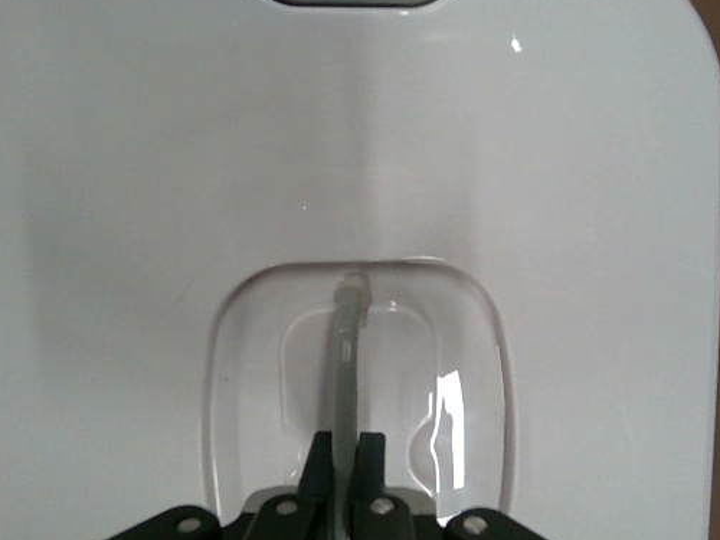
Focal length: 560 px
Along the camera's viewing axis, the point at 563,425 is 6.8 inches out.
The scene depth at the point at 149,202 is 6.5 inches.
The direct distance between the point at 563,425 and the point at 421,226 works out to 3.1 inches.
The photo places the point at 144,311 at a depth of 6.6 inches.
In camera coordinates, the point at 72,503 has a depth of 6.9 inches.
